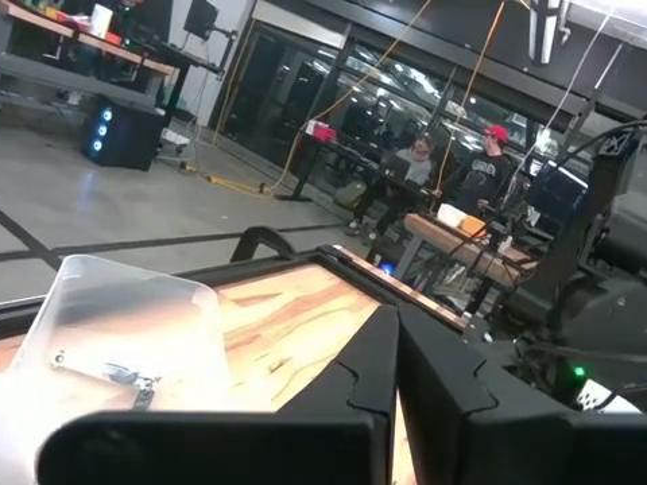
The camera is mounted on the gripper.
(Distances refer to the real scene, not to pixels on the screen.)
Q1. From point x=550, y=372, how far is point x=364, y=220? Round it. Tell me briefly.
A1. About 14 feet apart.

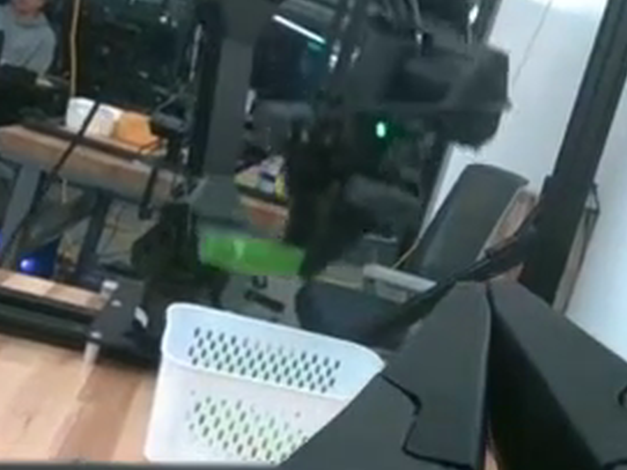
Q2. From point x=489, y=188, how far is point x=3, y=8? Round it. Tell me briefly.
A2. About 10 feet apart.

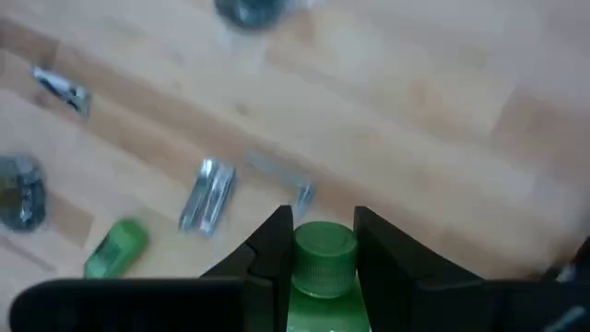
Q3. From point x=19, y=16, how far is point x=188, y=244? Round it. Tell me briefly.
A3. About 1 foot apart.

